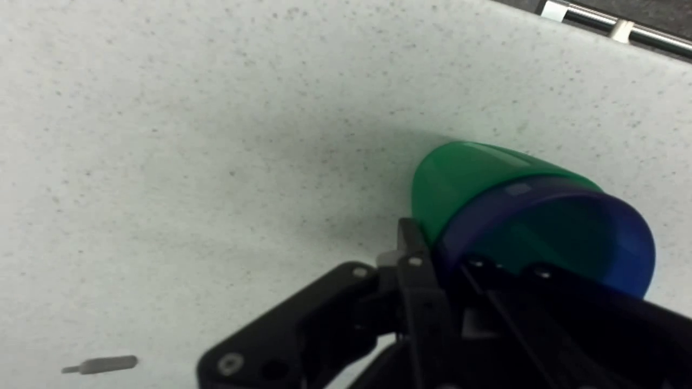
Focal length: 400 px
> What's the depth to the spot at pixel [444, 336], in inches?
~3.4 in
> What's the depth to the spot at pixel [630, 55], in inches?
~7.8 in
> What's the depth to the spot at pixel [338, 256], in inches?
~10.2 in
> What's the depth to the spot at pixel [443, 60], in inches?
~8.1 in
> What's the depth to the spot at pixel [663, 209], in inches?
~9.2 in
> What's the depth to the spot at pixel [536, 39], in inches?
~7.8 in
